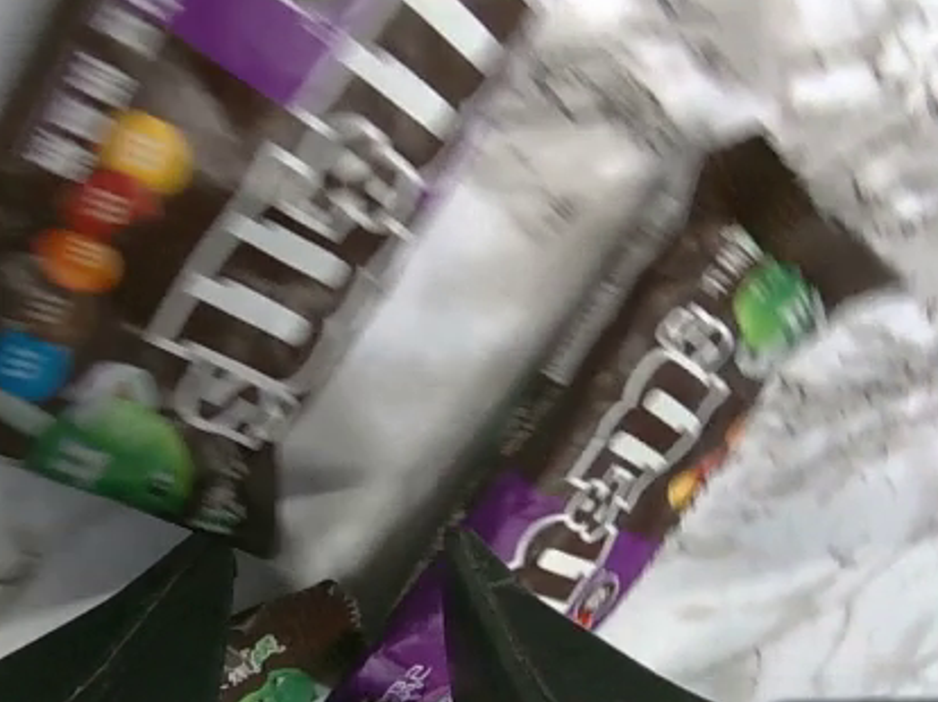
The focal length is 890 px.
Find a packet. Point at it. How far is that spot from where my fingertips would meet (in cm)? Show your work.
Where the fingertips would meet: pixel (332, 546), depth: about 14.9 cm
Packet: pixel (166, 243), depth: about 10.8 cm
Ahead = object depth - fingertip depth = 10.8 - 14.9 = -4.1 cm
Right of the fingertips: about -1.8 cm
Down from the fingertips: about -4.2 cm
Straight-line distance = sqrt(ahead^2 + right^2 + down^2) = sqrt((-4.1)^2 + (-1.8)^2 + (-4.2)^2) = 6.1 cm
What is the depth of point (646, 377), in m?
0.154
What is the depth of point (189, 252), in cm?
11.0
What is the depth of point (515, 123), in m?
0.138
